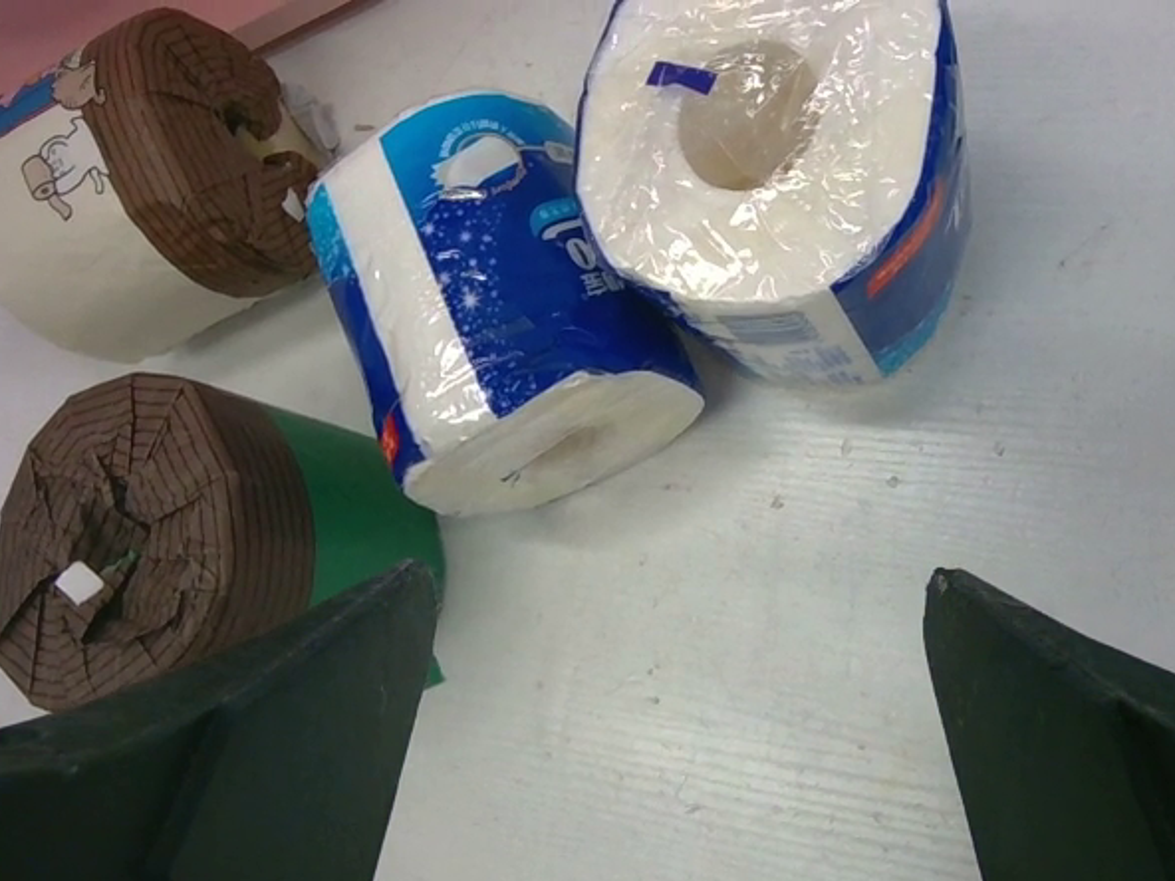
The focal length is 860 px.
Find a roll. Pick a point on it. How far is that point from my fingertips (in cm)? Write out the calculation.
Where the fingertips would meet: at (677, 580), depth: about 14.9 cm
Roll: at (528, 376), depth: about 25.1 cm
Forward = object depth - fingertip depth = 25.1 - 14.9 = 10.2 cm
Right of the fingertips: about -4.5 cm
Down from the fingertips: about -4.7 cm
Straight-line distance = sqrt(forward^2 + right^2 + down^2) = sqrt(10.2^2 + (-4.5)^2 + (-4.7)^2) = 12.1 cm
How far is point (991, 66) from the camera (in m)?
0.315
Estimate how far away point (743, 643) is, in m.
0.323
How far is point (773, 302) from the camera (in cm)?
21.9
